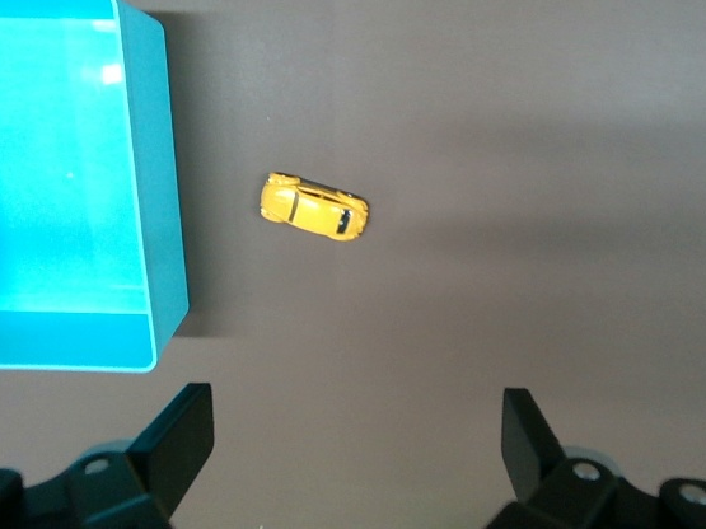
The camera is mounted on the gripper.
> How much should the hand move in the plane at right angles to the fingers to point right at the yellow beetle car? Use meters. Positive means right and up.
[-0.060, +0.055]
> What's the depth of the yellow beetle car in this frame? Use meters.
0.471
